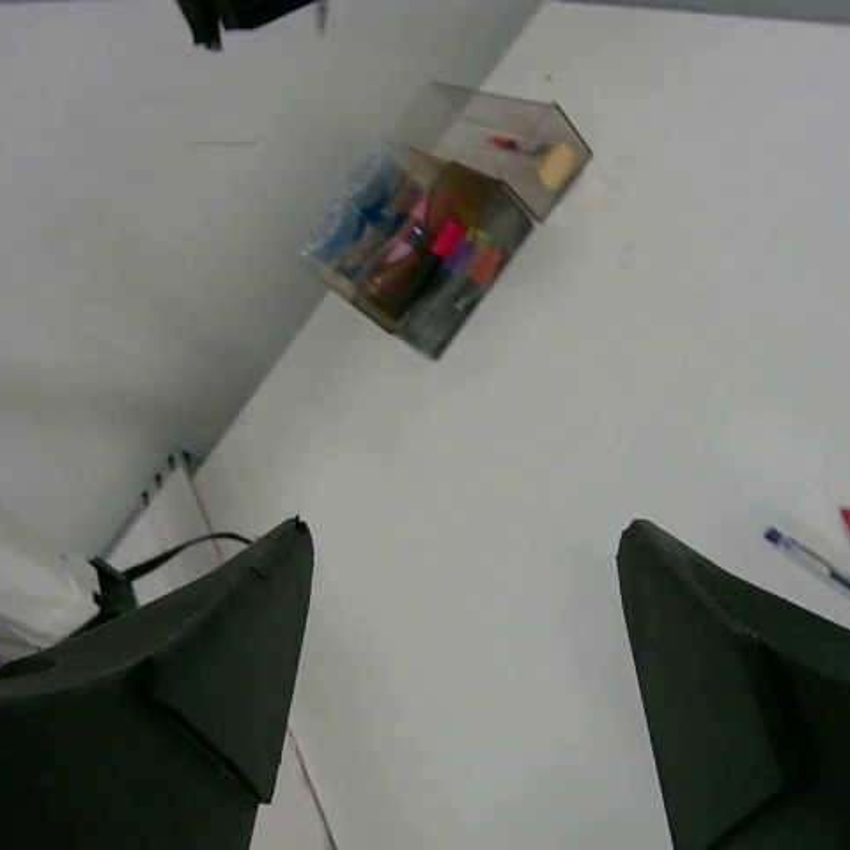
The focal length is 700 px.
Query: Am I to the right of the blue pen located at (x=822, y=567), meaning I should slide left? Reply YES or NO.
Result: NO
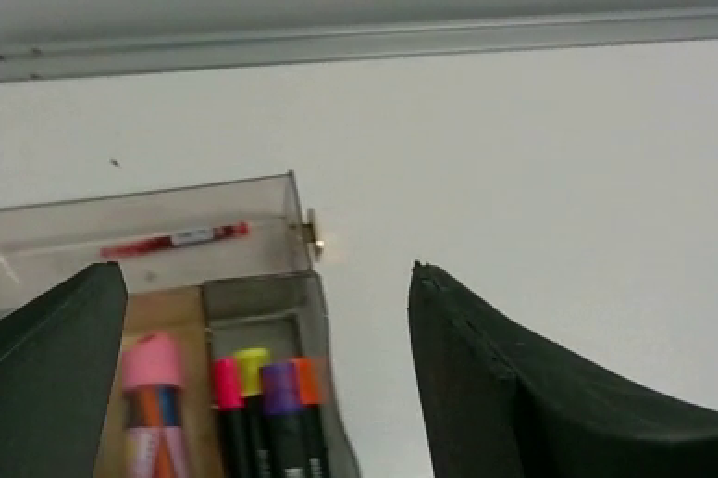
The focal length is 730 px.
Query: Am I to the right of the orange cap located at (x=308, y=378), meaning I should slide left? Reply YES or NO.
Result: NO
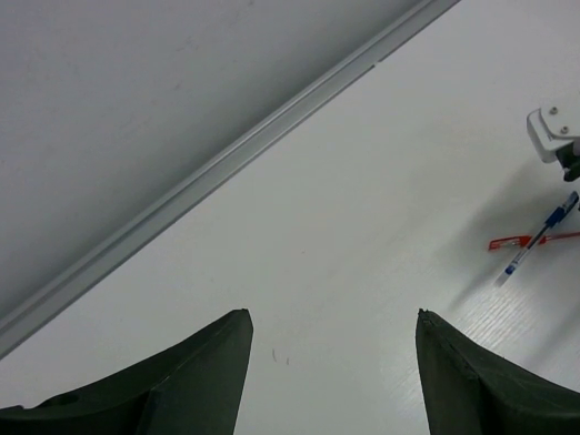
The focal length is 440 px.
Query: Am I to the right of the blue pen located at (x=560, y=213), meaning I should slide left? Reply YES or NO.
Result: NO
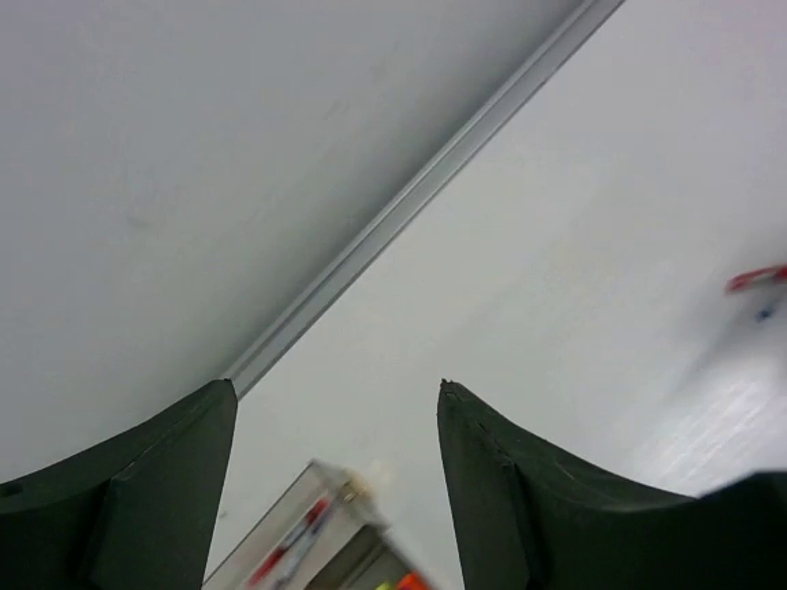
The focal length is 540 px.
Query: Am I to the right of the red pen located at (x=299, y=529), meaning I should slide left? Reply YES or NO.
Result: YES
